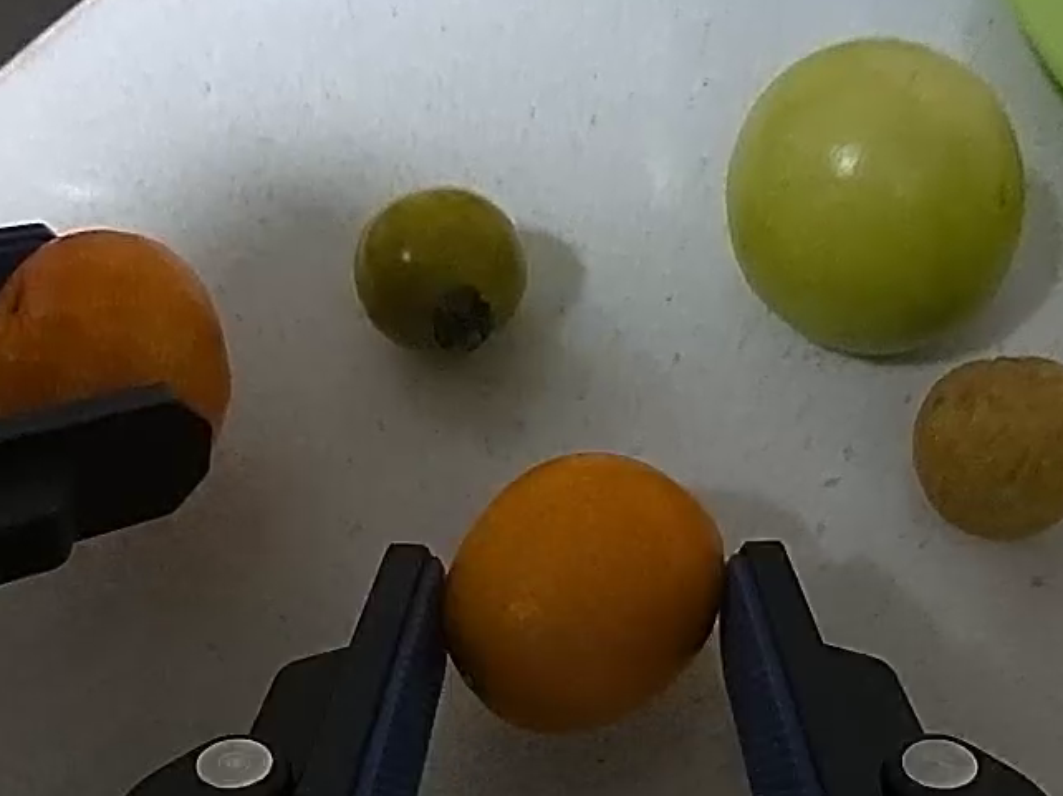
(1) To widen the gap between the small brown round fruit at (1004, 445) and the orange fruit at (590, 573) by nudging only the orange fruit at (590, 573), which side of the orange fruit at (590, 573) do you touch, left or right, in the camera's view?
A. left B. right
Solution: B.
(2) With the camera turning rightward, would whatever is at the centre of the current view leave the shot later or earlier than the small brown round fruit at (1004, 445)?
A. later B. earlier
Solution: B.
